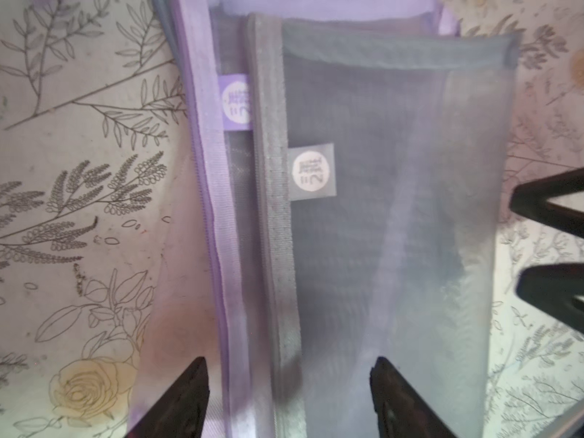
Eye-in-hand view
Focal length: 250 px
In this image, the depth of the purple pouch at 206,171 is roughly 0.102 m.
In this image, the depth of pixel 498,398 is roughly 0.171 m.
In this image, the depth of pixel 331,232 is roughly 0.119 m.
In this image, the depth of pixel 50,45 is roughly 0.101 m.
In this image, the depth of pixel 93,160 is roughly 0.106 m.
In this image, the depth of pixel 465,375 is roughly 0.162 m.
